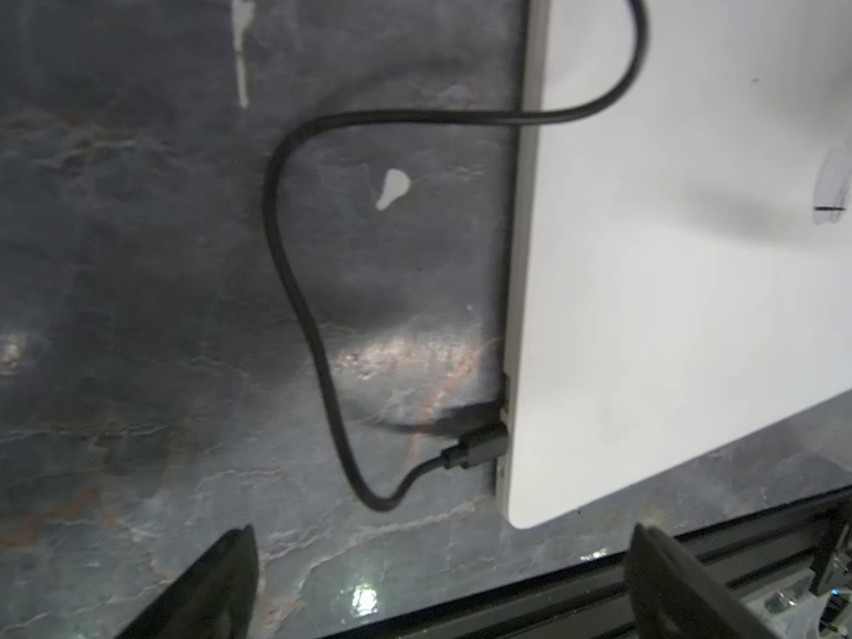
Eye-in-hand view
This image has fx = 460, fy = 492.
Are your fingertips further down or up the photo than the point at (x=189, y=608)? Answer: up
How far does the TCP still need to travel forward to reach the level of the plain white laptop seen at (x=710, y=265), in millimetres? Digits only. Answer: 91
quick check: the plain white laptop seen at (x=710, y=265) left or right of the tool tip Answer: right
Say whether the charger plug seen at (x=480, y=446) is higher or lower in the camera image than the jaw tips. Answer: higher
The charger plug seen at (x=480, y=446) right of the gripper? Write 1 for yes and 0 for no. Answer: 1
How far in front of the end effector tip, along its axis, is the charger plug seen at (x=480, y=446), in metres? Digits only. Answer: 0.047
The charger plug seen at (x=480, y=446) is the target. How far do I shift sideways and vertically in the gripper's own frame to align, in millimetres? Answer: 13 right; 21 down
